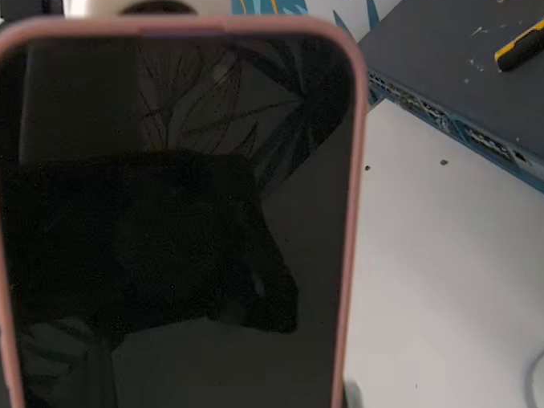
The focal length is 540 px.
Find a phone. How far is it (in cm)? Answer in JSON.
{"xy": [168, 136], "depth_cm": 10.0}
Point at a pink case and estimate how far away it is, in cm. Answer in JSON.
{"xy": [190, 26], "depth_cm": 9.4}
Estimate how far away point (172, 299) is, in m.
0.11
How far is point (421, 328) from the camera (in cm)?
39.0
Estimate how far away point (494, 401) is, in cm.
32.2
